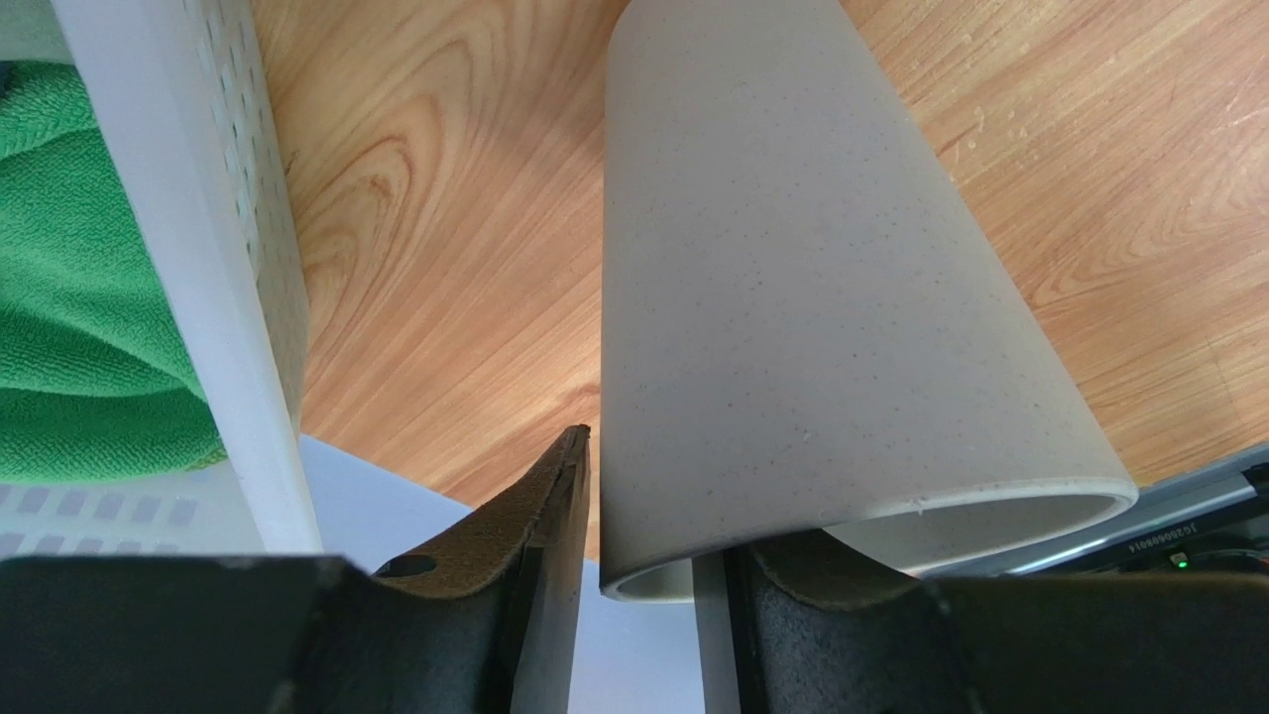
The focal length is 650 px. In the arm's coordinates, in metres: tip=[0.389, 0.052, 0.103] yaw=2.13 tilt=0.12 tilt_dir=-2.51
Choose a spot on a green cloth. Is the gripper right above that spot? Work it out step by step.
Green cloth: at (75, 297)
Spot straight below the gripper: (646, 229)
Gap right in the picture ≈ -0.153 m
Gap up in the picture ≈ 0.011 m, ignoring height (the point only appears below the landing spot because of the viewpoint)
Picture right, in the arm's axes = (cos(yaw), sin(yaw)) = (cos(2.13), sin(2.13)) = (-0.531, 0.848)
Picture up, in the arm's axes = (-sin(yaw), cos(yaw)) = (-0.848, -0.531)
Move = gap right × picture right + gap up × picture up = -0.153 × (-0.531, 0.848) + 0.011 × (-0.848, -0.531) = (0.072, -0.136) m
Goal = tip + move = (0.389, 0.052) + (0.072, -0.136) = (0.461, -0.084) m
Length of the move = √(0.072² + (-0.136)²) = 0.154 m
Lined up (within 0.02 m)? 0.154 ≥ 0.02, so no
